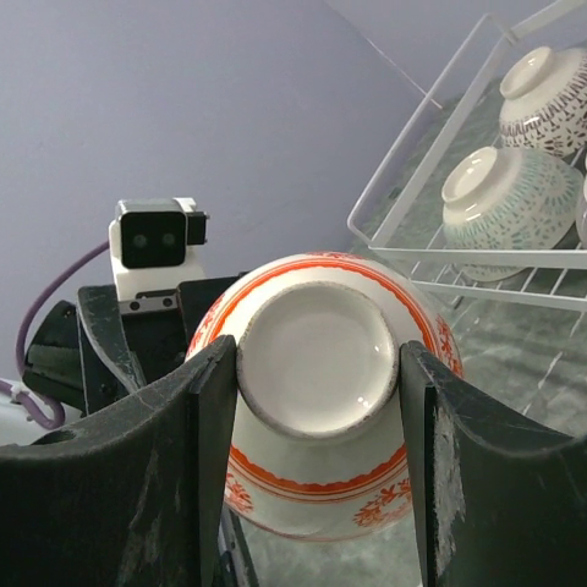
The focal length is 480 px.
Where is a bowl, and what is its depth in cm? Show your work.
Pixel: (321, 323)
Edges: (297, 256), (369, 533)
Size in the image = √((369 - 297)² + (533 - 256)²) = 286 px
Physical size ≈ 9.8 cm
Distance = focal length × physical size / size in the image = 480 × 9.8 / 286 = 16.4 cm
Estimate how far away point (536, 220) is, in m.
0.33
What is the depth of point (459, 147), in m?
0.68
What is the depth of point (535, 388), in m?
0.34
